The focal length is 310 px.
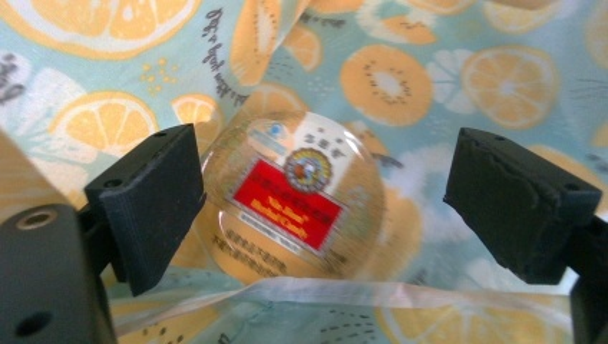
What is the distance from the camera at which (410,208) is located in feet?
0.454

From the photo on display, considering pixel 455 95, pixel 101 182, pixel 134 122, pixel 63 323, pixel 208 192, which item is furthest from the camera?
pixel 455 95

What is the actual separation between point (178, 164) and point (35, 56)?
121mm

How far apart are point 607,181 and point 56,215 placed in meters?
0.214

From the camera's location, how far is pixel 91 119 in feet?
0.449

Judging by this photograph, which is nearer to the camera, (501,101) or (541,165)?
(541,165)

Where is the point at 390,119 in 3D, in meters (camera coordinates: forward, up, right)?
(0.153, 0.026, 0.043)

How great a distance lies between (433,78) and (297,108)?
7.6 cm

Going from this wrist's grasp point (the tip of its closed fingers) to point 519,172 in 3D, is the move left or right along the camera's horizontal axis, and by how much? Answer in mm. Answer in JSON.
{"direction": "right", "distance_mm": 45}

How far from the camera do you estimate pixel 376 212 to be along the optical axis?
0.122 metres

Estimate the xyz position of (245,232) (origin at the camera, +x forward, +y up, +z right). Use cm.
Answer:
(10.9, -2.1, -2.0)

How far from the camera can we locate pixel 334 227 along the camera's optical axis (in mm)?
113

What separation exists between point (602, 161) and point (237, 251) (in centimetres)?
17.8

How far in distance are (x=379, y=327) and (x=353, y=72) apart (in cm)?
11.9

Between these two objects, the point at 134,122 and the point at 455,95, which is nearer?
the point at 134,122

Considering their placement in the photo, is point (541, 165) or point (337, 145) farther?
point (337, 145)

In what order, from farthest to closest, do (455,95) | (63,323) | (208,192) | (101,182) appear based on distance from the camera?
1. (455,95)
2. (208,192)
3. (101,182)
4. (63,323)

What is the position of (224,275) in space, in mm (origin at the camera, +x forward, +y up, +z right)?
(98, -33, -25)

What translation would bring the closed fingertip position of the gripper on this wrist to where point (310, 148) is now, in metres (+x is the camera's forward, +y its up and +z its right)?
(0.011, 0.004, -0.002)

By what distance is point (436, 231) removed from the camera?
0.444 ft

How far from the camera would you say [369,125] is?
151mm

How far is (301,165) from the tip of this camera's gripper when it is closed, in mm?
10

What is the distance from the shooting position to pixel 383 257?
13.0cm

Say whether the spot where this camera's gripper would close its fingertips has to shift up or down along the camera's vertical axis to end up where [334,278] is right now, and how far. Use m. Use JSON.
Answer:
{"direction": "down", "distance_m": 0.043}

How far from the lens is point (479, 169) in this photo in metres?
0.084

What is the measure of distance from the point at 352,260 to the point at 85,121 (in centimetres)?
12.9

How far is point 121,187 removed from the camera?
63 millimetres
